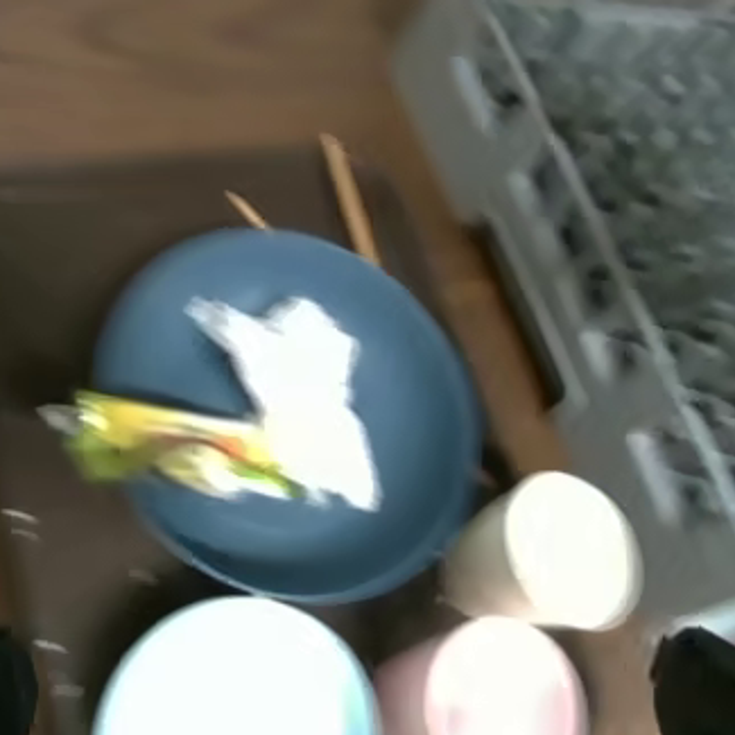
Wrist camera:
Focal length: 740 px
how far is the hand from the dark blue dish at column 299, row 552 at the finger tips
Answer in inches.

About 11.6 inches

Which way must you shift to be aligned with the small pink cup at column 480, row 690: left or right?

Right

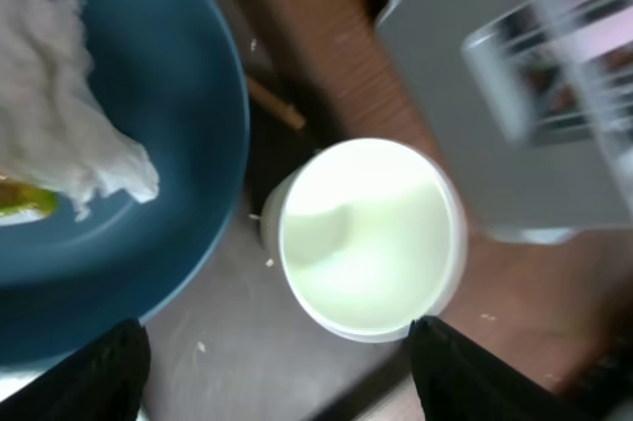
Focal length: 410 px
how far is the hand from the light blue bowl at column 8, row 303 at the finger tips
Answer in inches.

About 5.9 inches

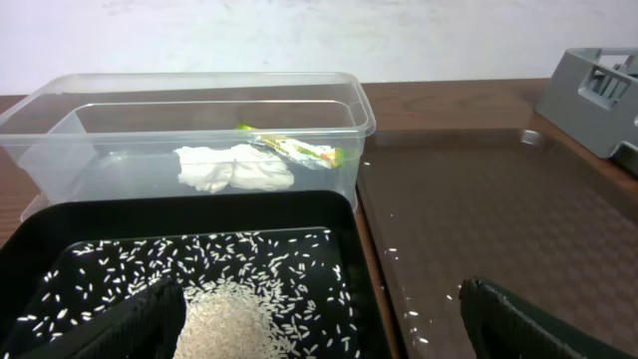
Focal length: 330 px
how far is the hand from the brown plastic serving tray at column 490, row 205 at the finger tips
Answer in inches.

About 12.6 inches

